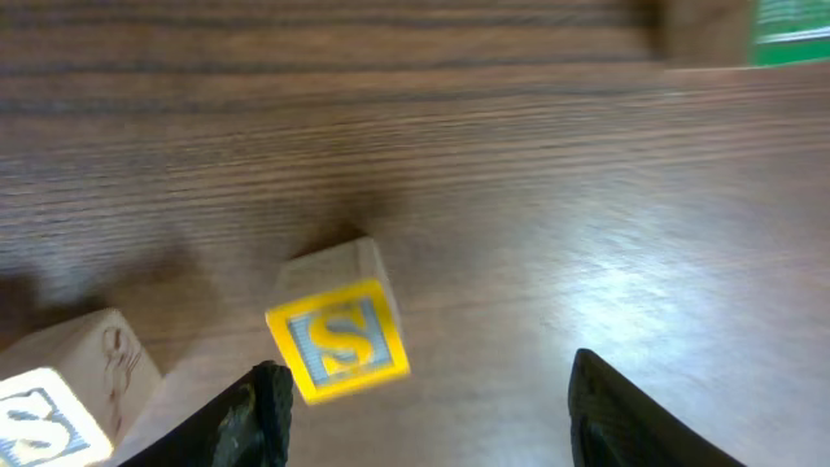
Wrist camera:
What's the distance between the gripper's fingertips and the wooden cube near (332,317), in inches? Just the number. 1.1
